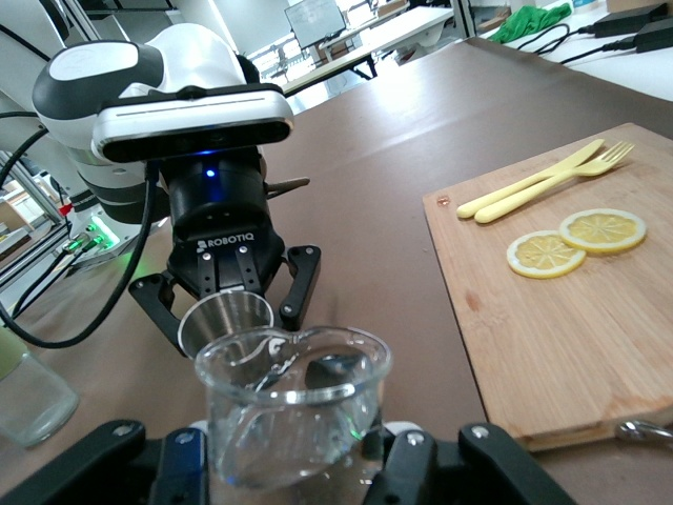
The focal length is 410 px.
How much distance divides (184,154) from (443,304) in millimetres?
238

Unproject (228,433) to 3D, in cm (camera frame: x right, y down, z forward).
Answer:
(-3.0, 4.9, 11.1)

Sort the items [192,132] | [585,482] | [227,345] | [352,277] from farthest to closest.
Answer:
[352,277] → [192,132] → [585,482] → [227,345]

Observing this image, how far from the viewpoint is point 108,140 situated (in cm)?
24.1

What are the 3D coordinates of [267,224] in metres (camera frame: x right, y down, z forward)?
(-0.053, -0.022, 0.301)

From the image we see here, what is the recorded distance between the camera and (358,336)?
18.4 cm

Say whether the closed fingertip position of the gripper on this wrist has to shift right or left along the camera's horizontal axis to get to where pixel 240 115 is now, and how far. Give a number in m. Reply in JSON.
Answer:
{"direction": "left", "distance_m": 0.053}

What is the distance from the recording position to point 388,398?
0.973 feet

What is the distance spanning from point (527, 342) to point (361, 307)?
0.552ft

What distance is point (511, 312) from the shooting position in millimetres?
291

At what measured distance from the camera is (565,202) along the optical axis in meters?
0.37

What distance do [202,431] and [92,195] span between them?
3.122 feet

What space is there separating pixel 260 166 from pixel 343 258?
0.20 meters

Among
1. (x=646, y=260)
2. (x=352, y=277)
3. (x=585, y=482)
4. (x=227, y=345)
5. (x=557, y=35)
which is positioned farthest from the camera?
(x=557, y=35)

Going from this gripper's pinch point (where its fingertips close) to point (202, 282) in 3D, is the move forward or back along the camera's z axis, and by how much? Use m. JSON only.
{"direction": "forward", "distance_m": 0.102}

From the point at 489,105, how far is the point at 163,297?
25.87 inches

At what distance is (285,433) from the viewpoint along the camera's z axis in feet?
0.36

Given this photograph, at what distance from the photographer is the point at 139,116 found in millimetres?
249

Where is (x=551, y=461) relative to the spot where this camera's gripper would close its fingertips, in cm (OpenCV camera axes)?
(12.6, 5.2, 5.4)

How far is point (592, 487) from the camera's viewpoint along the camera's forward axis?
20.2cm

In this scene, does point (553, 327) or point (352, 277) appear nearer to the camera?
point (553, 327)

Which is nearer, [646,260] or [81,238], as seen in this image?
[646,260]

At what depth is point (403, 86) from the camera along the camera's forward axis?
3.747 feet

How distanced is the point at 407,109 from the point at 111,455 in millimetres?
934

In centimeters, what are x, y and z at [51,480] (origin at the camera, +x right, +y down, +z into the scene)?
(-6.1, 4.8, 8.6)

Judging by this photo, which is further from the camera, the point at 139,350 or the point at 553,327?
the point at 139,350

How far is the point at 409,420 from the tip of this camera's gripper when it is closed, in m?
0.14
